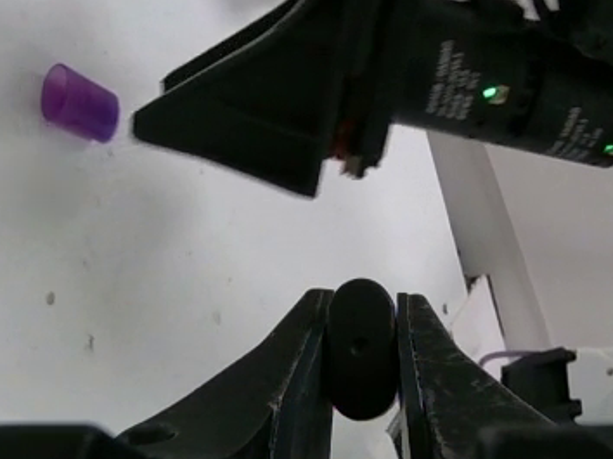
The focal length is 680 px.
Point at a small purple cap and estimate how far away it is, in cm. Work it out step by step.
Position in the image: (78, 104)
Opposite edges: (68, 129), (92, 81)
Span in the image = sqrt((92 - 68)^2 + (129 - 81)^2) = 54 px
Actual span: about 2.4 cm
Distance = focal length * actual span / span in the image = 680 * 2.4 / 54 = 30.2 cm
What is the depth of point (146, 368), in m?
0.317
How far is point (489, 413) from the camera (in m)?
0.081
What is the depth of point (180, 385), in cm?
33.6
